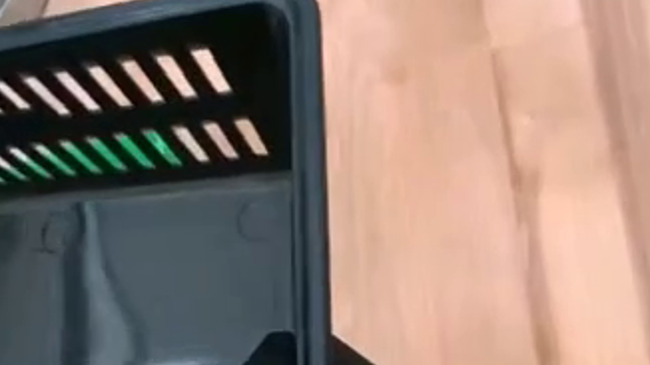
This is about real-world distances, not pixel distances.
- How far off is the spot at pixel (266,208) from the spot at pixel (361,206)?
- Approximately 22.5 cm.
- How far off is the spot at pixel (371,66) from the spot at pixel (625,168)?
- Approximately 15.3 cm.
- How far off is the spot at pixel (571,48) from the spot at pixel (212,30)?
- Approximately 28.1 cm.
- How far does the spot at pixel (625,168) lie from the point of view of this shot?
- The depth is 32.8 cm.
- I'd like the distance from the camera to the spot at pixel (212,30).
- I'd say 11.9 cm.
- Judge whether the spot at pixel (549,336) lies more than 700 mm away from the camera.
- No
